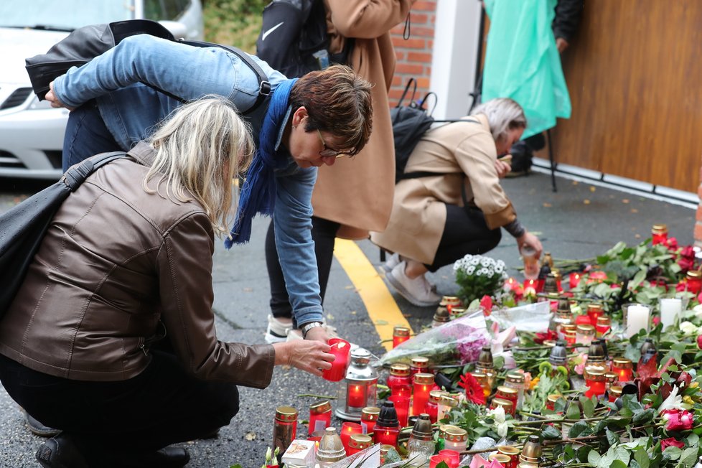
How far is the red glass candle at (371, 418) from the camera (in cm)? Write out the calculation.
Edge pixels: (371, 406), (368, 433)
Actual size ≈ 9.0 cm
Apparent size = √((371 - 368)² + (433 - 406)²) = 27 px
Focal length ≈ 840 px
Distance from the camera = focal length × actual size / apparent size = 840 × 9.0 / 27 = 280.0 cm
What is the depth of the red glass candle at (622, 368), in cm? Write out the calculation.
Edge pixels: (622, 357), (622, 382)
Actual size ≈ 9.3 cm
Apparent size = 382 - 357 = 25 px
Distance from the camera = focal length × actual size / apparent size = 840 × 9.3 / 25 = 312.5 cm
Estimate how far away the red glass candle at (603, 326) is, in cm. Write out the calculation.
Edge pixels: (601, 315), (601, 337)
Actual size ≈ 9.6 cm
Apparent size = 337 - 315 = 22 px
Distance from the camera = focal length × actual size / apparent size = 840 × 9.6 / 22 = 366.5 cm
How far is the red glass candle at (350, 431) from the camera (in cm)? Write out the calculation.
Edge pixels: (362, 426), (346, 456)
Actual size ≈ 10.7 cm
Apparent size = √((362 - 346)² + (456 - 426)²) = 34 px
Distance from the camera = focal length × actual size / apparent size = 840 × 10.7 / 34 = 264.4 cm
